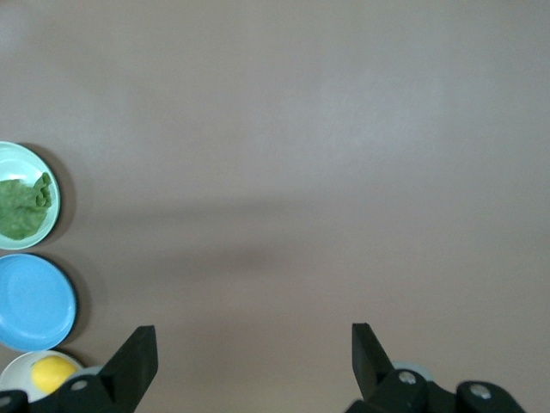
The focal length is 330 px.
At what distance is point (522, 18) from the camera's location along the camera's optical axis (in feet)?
1.678

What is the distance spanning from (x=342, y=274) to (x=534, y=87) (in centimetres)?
43.1

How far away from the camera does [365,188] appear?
0.569m

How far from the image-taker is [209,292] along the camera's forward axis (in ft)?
2.034

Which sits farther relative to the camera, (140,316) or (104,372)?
(140,316)

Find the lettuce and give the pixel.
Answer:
(21, 206)

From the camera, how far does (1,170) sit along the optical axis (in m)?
0.616

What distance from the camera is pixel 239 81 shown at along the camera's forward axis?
56.4 cm

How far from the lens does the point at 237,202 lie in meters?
0.592

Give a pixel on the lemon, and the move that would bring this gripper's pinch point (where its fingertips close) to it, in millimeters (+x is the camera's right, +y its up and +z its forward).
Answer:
[51,373], offset (-411, -251, 454)

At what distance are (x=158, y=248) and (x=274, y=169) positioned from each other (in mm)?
261

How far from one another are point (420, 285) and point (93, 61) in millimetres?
699

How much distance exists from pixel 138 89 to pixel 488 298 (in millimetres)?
714

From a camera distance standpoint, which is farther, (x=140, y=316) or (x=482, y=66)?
(x=140, y=316)

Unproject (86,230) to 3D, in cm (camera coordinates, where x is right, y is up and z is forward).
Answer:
(-36.2, -4.2, 62.6)

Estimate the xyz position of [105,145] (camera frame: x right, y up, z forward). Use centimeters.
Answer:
(-31.2, 11.3, 60.1)

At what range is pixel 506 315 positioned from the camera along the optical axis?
1.886ft

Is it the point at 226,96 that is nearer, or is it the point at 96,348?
the point at 226,96

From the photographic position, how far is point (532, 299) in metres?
0.567
